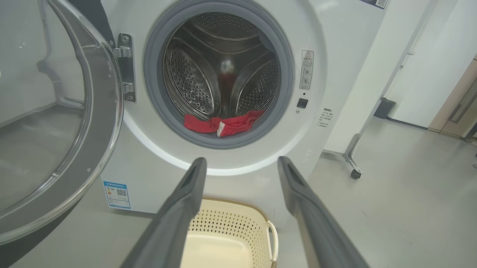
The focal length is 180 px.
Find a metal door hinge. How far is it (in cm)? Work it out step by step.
Position in the image: (123, 51)
Edges: (121, 33), (126, 100)
Span in the image = sqrt((126 - 121)**2 + (100 - 33)**2) = 67 px
Physical span ~ 13.6 cm
Depth = focal length * physical span / span in the image = 180 * 13.6 / 67 = 36.5 cm
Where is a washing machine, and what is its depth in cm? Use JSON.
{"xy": [189, 70], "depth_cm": 69.4}
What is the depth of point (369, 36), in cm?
35.4
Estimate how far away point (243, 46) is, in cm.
63.5
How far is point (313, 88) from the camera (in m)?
0.407
